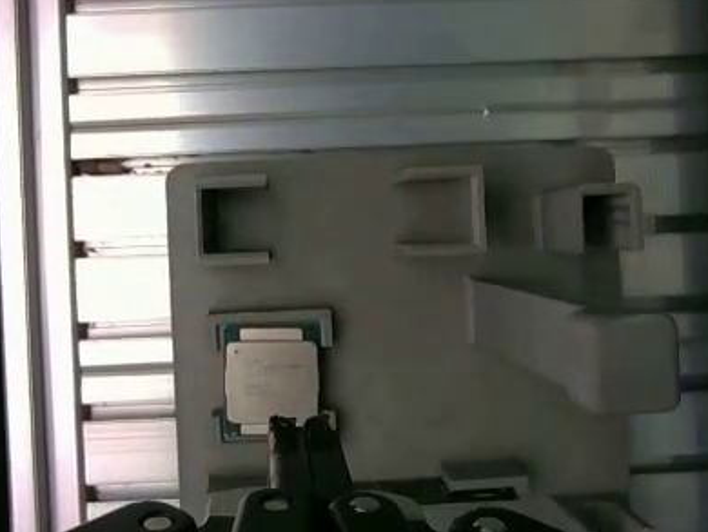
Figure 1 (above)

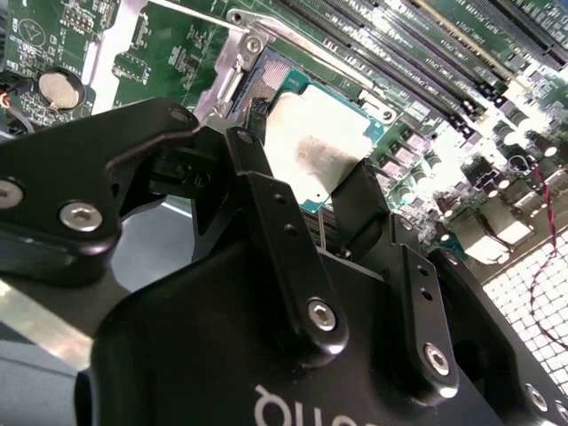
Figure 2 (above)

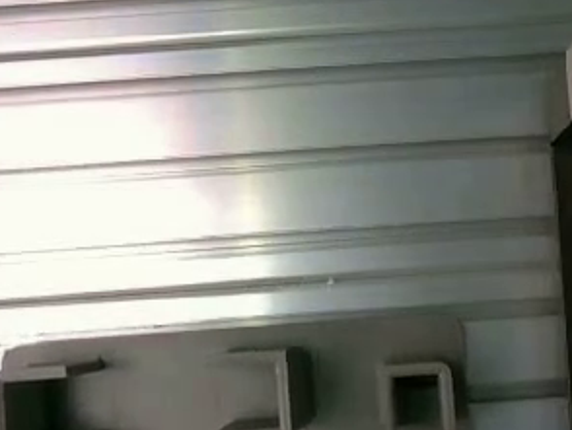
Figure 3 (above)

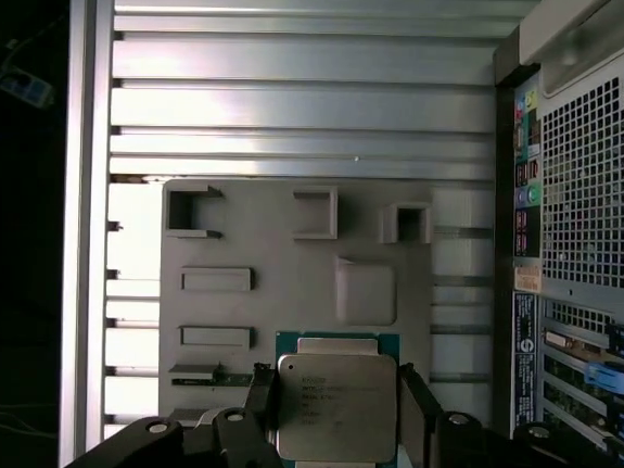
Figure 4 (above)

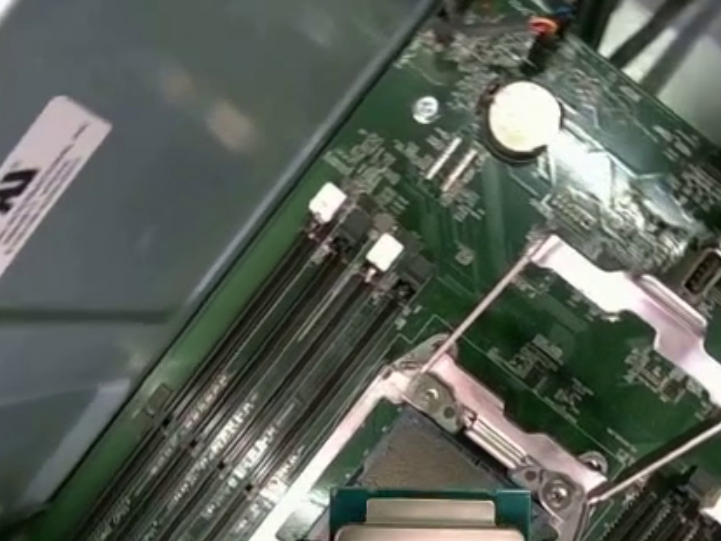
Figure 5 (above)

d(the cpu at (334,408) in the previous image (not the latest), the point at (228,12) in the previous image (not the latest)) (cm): 33.1
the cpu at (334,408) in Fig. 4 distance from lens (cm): 14.9
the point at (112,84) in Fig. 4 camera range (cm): 35.9
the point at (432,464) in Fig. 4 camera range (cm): 10.5
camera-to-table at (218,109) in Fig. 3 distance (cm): 38.7
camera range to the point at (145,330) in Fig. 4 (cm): 35.2
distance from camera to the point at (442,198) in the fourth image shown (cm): 35.2
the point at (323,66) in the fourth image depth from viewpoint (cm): 35.5
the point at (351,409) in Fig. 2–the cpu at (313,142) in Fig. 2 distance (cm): 10.8
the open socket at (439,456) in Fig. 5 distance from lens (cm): 19.5
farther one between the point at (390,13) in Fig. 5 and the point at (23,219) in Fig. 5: point at (390,13) in Fig. 5
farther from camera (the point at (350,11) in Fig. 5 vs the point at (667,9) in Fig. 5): point at (667,9) in Fig. 5
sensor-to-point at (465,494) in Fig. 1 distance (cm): 33.8
